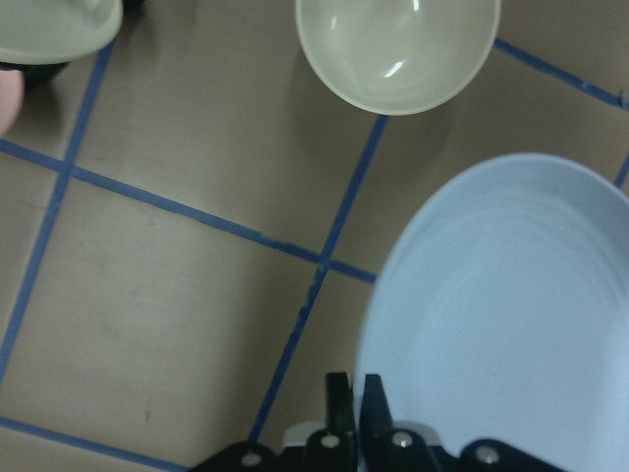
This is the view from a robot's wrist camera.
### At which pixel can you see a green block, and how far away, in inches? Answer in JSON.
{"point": null, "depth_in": null}

### From the camera's point of view, is the spot at pixel (222, 88) more than 9.5 inches away? Answer in JSON.
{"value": true}

### Depth reading at the spot at pixel (451, 357) in inches? Round it. Answer in JSON.
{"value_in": 8}

